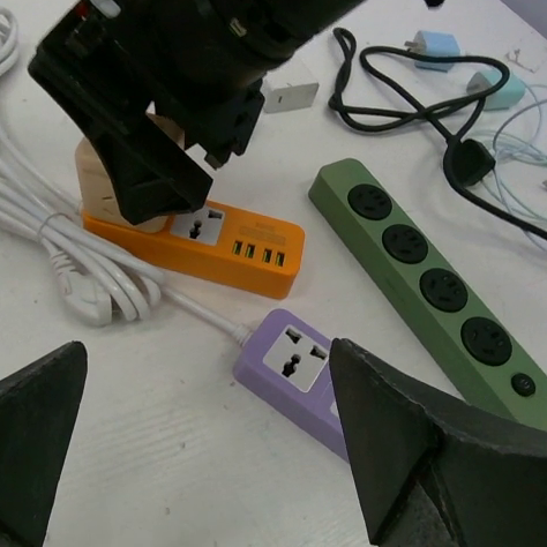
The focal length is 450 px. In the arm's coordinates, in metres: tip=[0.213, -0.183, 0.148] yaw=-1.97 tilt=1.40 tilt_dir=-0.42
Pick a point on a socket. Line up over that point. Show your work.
Socket: pixel (481, 358)
Going straight down, the gripper lands at: (188, 443)
Gap right in the picture ≈ 0.192 m
Gap up in the picture ≈ 0.052 m
Picture right, in the arm's axes = (cos(yaw), sin(yaw)) = (cos(-1.97), sin(-1.97)) = (-0.389, -0.921)
Picture up, in the arm's axes = (-sin(yaw), cos(yaw)) = (0.921, -0.389)
Move = gap right × picture right + gap up × picture up = 0.192 × (-0.389, -0.921) + 0.052 × (0.921, -0.389) = (-0.027, -0.197) m
New position = tip + move = (0.213, -0.183) + (-0.027, -0.197) = (0.186, -0.380) m
Length of the move = √((-0.027)² + (-0.197)²) = 0.199 m
Lined up already (within 0.02 m)? 0.199 ≥ 0.02, so no
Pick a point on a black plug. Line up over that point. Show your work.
Black plug: pixel (473, 162)
Going straight down, the gripper lands at: (188, 443)
Gap right in the picture ≈ 0.250 m
Gap up in the picture ≈ 0.248 m
Picture right, in the arm's axes = (cos(yaw), sin(yaw)) = (cos(-1.97), sin(-1.97)) = (-0.389, -0.921)
Picture up, in the arm's axes = (-sin(yaw), cos(yaw)) = (0.921, -0.389)
Move = gap right × picture right + gap up × picture up = 0.250 × (-0.389, -0.921) + 0.248 × (0.921, -0.389) = (0.131, -0.327) m
New position = tip + move = (0.213, -0.183) + (0.131, -0.327) = (0.344, -0.510) m
Length of the move = √(0.131² + (-0.327)²) = 0.352 m
Lined up already (within 0.02 m)? 0.352 ≥ 0.02, so no
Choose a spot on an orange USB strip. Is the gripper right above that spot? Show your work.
Orange USB strip: pixel (224, 245)
Going straight down, the gripper lands at: (188, 443)
Gap right in the picture ≈ 0.018 m
Gap up in the picture ≈ 0.127 m
Picture right, in the arm's axes = (cos(yaw), sin(yaw)) = (cos(-1.97), sin(-1.97)) = (-0.389, -0.921)
Picture up, in the arm's axes = (-sin(yaw), cos(yaw)) = (0.921, -0.389)
Move = gap right × picture right + gap up × picture up = 0.018 × (-0.389, -0.921) + 0.127 × (0.921, -0.389) = (0.110, -0.066) m
New position = tip + move = (0.213, -0.183) + (0.110, -0.066) = (0.323, -0.249) m
Length of the move = √(0.110² + (-0.066)²) = 0.128 m
Lined up (within 0.02 m)? 0.128 ≥ 0.02, so no
